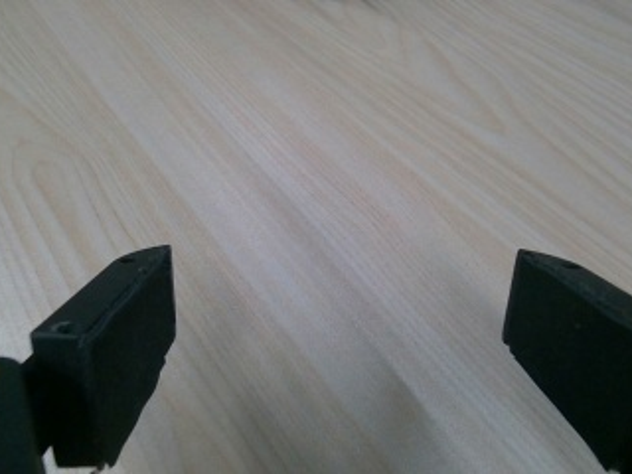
### The point at (253, 455) or the point at (168, 210): which one is farther away from the camera?
The point at (168, 210) is farther.

### Please tell me the depth of the point at (20, 85) as seen from the camera. Give it in millimetres.
Looks like 177 mm.

### Which one is deeper in the image, the point at (115, 281) or the point at (78, 95)?
It's the point at (78, 95).

### Length of the straight line joining the point at (168, 210) and the point at (253, 455) (millimetres)?
86 mm

### Can you tell me whether the point at (228, 427) or the point at (115, 271) is closer to the camera?
The point at (115, 271) is nearer the lens.

### Estimate the real-world distance between the point at (228, 427) and the point at (115, 281). Give it in millimetres.
approx 63 mm

